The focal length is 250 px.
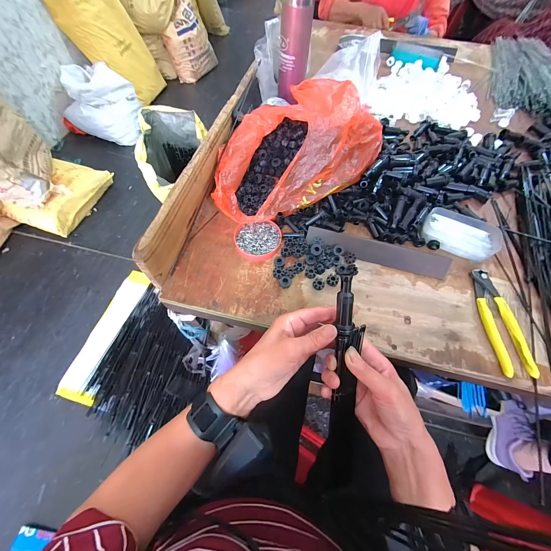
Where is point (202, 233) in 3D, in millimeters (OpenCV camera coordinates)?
(-131, -76, 443)

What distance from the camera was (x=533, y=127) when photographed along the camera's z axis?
65.7 cm

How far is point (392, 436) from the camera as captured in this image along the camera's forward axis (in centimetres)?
26.1

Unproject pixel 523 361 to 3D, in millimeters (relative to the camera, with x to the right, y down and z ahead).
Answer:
(355, 124, 351)

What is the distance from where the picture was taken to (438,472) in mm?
256

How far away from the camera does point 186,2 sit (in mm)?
1903

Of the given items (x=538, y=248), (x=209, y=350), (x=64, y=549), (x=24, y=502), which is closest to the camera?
(x=64, y=549)

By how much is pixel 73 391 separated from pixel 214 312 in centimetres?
106.0

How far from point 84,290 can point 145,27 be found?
2029mm

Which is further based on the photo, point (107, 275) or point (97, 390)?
point (107, 275)

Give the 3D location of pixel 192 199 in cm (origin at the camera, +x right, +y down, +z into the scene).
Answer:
(-14.3, -13.1, 42.3)

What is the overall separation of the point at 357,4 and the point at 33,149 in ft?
5.498

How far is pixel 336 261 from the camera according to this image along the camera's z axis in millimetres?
418

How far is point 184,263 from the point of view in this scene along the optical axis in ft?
1.359

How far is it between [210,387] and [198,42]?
2835 millimetres

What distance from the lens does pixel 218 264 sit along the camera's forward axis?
0.416 meters

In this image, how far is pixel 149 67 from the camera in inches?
74.94

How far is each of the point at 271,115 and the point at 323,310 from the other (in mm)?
389

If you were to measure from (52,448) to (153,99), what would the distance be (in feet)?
7.851

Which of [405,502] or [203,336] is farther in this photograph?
[203,336]

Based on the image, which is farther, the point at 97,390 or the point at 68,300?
the point at 68,300

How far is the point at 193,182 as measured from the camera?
412 mm

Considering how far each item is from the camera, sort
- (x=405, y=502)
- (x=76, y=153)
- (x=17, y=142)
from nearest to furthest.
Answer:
(x=405, y=502) < (x=17, y=142) < (x=76, y=153)
